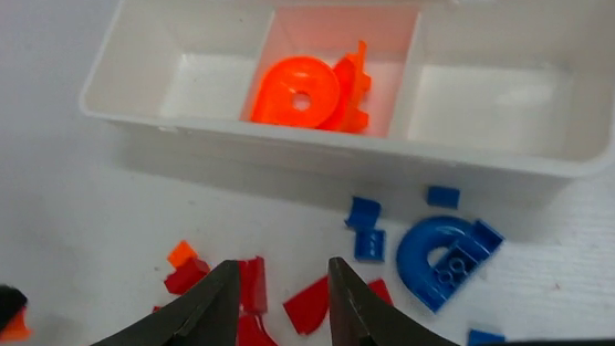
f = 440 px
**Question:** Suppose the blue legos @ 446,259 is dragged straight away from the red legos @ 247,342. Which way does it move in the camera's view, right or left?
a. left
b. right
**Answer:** b

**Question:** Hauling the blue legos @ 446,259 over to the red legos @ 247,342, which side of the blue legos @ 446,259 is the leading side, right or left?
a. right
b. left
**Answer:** b

